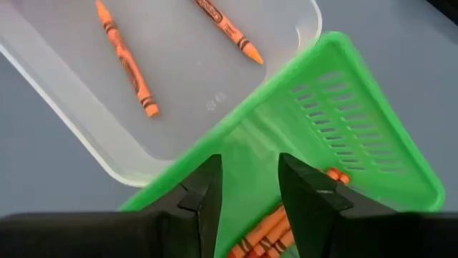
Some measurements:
TCP advance needed to reach the green bin at [343, 122]	4.2 cm
the green bin at [343, 122] lateral side relative to the gripper	right
the green bin at [343, 122] vertical offset from gripper line, gripper frame	up 0.8 cm
